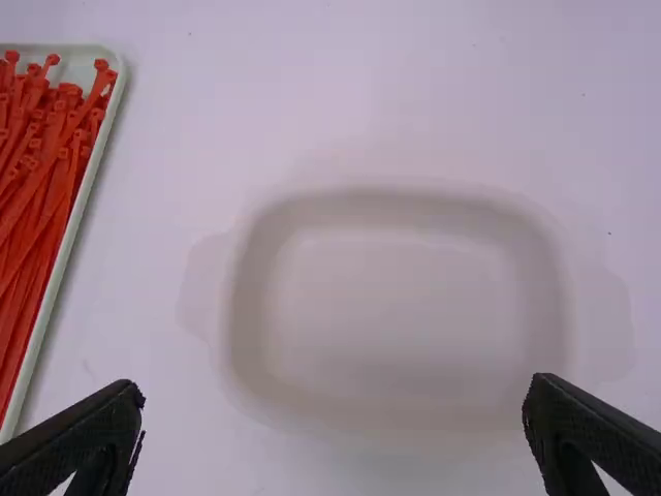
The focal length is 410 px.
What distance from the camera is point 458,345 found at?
24.3 centimetres

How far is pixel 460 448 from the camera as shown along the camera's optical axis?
0.743ft

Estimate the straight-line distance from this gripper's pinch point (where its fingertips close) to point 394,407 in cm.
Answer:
15.4

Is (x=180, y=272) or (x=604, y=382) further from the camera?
(x=180, y=272)

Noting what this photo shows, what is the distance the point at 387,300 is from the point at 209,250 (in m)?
0.127

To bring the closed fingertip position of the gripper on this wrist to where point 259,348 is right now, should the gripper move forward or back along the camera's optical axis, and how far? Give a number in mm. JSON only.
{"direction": "forward", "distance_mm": 152}

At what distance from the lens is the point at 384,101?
304 millimetres

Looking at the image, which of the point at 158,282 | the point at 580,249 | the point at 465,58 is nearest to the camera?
the point at 580,249

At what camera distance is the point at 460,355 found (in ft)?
0.790

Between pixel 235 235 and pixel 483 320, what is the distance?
0.517 ft

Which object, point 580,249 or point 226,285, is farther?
point 580,249

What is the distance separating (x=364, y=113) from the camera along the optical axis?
0.303 m

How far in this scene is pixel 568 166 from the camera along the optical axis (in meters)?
0.273

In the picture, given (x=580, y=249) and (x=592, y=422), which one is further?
(x=580, y=249)

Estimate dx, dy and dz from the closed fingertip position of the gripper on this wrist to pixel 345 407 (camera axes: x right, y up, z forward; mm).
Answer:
(7, -56, 141)

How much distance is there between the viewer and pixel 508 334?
0.240 m

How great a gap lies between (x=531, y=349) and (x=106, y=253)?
0.288 metres

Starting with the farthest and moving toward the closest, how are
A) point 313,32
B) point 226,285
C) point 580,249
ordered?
point 313,32
point 580,249
point 226,285

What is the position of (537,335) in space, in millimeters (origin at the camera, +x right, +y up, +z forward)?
(117, -47, 229)

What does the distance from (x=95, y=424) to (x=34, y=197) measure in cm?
28.7

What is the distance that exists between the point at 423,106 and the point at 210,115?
16.5 cm

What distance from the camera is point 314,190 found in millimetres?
246

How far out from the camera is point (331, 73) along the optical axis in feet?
1.041

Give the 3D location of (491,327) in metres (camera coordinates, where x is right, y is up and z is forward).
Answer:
(0.096, -0.045, 0.244)

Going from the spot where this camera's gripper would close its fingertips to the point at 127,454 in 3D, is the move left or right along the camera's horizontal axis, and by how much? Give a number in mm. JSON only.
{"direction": "left", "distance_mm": 46}

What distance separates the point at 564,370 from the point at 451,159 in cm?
15.2

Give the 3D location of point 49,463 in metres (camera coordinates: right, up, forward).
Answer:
(-0.047, -0.035, 0.066)
